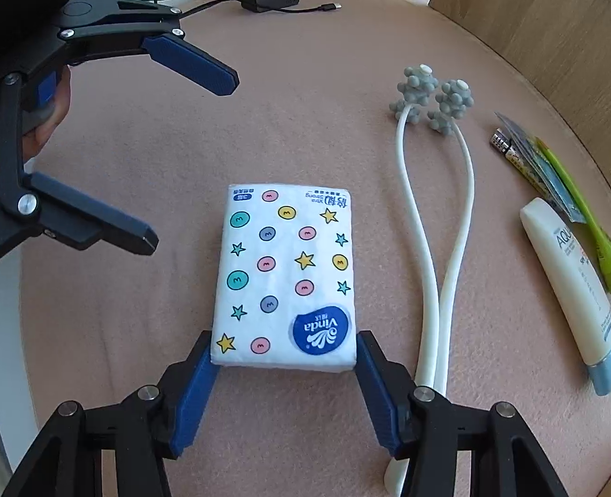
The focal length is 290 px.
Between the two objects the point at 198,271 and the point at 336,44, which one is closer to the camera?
the point at 198,271

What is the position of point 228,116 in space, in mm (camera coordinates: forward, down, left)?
(164, -83, 47)

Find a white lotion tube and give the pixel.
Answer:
(570,279)

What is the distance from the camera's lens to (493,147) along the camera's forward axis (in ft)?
0.567

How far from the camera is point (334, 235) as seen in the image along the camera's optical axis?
10.5 centimetres

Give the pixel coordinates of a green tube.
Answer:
[584,209]

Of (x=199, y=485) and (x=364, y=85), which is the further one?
(x=364, y=85)

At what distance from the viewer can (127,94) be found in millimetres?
177

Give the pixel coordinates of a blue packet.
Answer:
(532, 161)

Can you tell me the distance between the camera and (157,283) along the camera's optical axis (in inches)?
4.66

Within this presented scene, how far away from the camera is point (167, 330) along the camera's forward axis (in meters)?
0.110

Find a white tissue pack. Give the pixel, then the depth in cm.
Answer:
[283,275], 9.8 cm

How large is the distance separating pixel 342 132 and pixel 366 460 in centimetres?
16.9

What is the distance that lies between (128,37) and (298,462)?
0.180 m

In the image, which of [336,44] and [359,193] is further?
[336,44]

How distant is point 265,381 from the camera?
105 mm

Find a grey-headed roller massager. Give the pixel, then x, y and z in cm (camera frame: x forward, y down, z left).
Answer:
(420, 85), at (14.4, -9.8, -7.0)

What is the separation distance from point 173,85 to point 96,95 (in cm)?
8.6

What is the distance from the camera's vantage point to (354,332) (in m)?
0.094

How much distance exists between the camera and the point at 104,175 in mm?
143

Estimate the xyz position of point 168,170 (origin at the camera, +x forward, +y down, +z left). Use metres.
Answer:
(0.144, -0.044, 0.075)

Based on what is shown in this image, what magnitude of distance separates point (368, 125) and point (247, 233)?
0.112m
